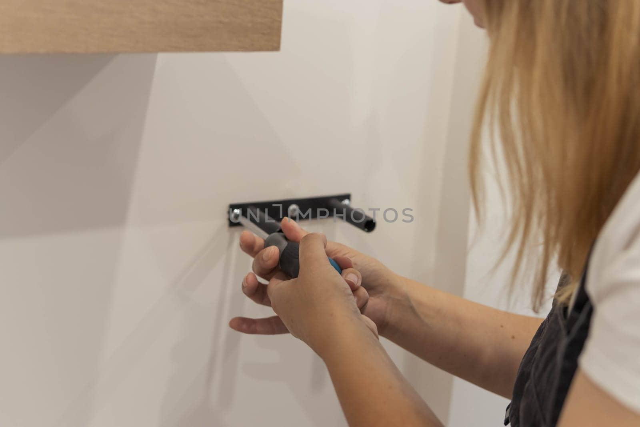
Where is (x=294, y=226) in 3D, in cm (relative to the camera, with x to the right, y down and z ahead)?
(-3, 1, 66)

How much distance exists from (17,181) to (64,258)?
0.33ft

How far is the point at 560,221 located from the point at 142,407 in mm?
600

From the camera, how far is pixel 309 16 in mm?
733

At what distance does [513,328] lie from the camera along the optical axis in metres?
0.66

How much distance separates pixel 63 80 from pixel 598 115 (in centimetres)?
52

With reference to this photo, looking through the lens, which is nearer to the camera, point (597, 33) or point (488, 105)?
point (597, 33)

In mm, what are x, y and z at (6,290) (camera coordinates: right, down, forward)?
(-343, 84, 660)

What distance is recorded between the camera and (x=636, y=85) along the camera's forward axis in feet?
1.06

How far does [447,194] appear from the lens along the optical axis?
898 mm

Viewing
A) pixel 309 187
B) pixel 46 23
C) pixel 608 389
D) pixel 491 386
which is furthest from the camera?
pixel 309 187

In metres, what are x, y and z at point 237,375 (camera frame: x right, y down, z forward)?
(-0.11, 0.22, 0.83)

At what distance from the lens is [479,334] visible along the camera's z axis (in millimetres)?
659

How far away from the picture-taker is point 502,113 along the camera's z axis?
37cm

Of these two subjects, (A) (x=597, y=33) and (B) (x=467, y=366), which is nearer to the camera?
(A) (x=597, y=33)

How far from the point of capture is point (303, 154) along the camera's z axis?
791 millimetres

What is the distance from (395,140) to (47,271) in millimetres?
476

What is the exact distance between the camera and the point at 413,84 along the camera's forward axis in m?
0.83

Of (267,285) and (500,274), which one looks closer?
(267,285)

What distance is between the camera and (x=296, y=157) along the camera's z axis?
79cm

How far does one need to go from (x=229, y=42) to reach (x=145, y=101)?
0.26 m

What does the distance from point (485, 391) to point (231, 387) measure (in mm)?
386

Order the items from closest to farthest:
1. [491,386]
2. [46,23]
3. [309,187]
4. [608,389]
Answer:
[608,389]
[46,23]
[491,386]
[309,187]
